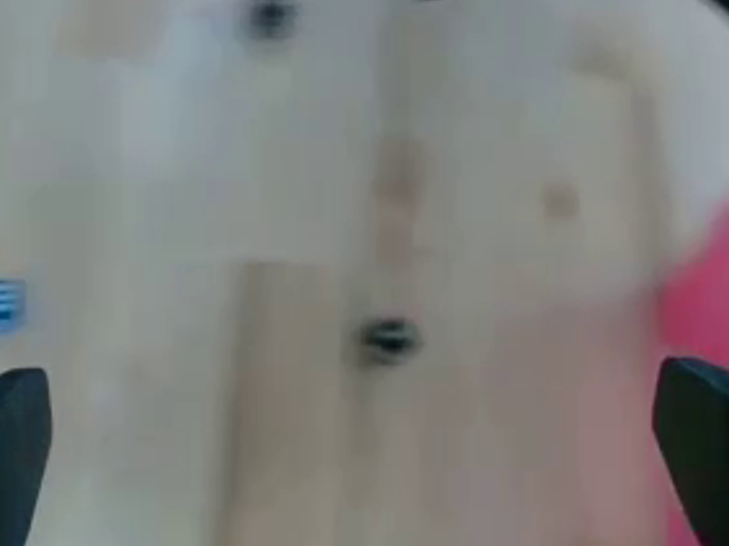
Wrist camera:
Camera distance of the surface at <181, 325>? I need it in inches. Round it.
12 inches
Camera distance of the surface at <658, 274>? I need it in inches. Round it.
14 inches
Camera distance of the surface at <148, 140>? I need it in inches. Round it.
13 inches
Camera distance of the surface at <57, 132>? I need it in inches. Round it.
12 inches
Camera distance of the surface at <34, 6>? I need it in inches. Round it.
13 inches
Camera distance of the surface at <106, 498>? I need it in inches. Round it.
10 inches
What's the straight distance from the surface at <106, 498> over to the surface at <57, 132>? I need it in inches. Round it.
6 inches
